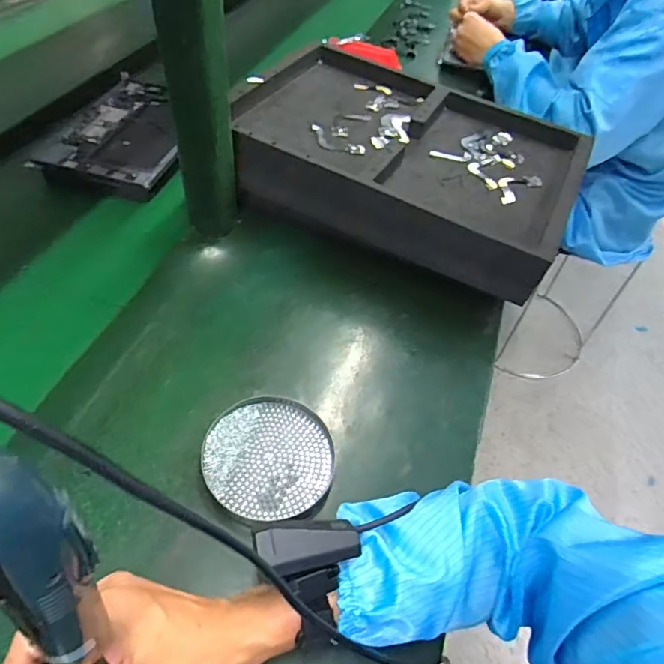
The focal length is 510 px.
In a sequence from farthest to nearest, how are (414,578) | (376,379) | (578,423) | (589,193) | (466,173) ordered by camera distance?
(578,423), (589,193), (466,173), (376,379), (414,578)

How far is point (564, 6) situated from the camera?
3.867 ft

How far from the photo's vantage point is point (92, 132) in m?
0.726

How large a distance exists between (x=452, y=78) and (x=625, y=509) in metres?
1.159

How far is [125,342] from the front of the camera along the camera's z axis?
20.19 inches

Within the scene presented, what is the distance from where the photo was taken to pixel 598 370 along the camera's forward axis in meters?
1.654

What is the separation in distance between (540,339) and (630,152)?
76.7 cm

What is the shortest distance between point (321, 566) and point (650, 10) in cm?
90.3

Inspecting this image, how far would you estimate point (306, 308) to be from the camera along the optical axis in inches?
22.50

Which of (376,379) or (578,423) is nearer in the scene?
(376,379)

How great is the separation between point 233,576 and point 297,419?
0.142 meters

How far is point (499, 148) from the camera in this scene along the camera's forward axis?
688 millimetres

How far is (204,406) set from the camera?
0.481m

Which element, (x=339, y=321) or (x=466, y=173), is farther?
(x=466, y=173)

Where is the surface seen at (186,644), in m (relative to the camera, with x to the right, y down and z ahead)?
(-0.087, 0.188, 0.307)

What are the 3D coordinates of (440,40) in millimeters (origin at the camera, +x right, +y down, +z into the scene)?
(236, -637, 1112)

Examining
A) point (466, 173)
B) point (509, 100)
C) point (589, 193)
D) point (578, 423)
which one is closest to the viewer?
point (466, 173)

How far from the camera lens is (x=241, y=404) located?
47.6 cm

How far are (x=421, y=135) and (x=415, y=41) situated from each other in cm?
55.9

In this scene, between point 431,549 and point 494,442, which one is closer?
point 431,549

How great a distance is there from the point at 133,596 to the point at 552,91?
0.921 meters

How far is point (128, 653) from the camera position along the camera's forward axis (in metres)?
0.298

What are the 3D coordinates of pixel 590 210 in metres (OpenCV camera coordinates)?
(0.560, -0.263, 1.101)
